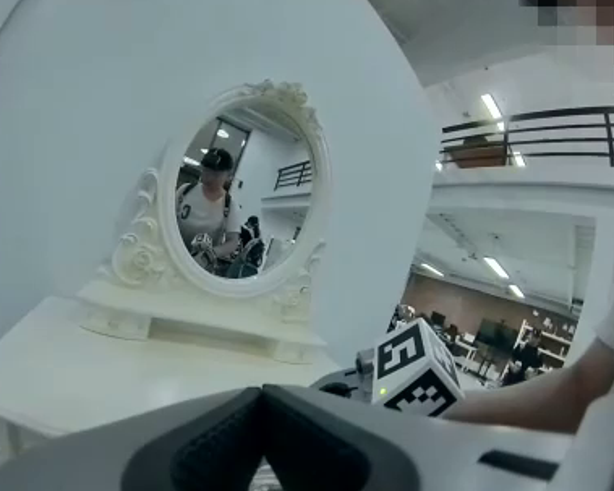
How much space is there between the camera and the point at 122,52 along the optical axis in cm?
48.8

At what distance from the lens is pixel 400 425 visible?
6.9cm

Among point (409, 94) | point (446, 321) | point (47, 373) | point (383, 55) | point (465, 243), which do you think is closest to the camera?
point (47, 373)

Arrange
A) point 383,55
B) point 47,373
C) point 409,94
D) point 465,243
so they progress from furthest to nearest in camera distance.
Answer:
point 465,243
point 409,94
point 383,55
point 47,373

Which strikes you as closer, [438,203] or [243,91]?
[243,91]

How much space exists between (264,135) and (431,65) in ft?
15.814

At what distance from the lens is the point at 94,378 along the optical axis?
29.3 centimetres

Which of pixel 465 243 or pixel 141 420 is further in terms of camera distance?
pixel 465 243

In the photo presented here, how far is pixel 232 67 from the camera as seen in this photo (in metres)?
0.656

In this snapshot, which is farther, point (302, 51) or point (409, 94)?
point (409, 94)

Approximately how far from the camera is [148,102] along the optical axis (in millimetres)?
552

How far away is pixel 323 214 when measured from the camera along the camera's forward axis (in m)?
0.871

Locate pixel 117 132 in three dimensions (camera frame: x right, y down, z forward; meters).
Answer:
(-0.502, -0.328, 0.519)

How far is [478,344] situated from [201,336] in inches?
259.26

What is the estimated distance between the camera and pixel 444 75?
12.375 feet

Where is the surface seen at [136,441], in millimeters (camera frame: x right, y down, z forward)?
(-48, 58, 48)

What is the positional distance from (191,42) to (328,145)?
0.554 metres

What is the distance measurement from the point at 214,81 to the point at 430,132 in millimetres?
1114

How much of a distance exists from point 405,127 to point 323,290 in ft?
2.812

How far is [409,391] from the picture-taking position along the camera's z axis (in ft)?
0.615

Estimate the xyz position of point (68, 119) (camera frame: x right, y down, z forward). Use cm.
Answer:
(-62.6, -37.1, 44.1)

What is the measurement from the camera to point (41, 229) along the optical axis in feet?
1.411

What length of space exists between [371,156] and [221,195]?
0.632 m
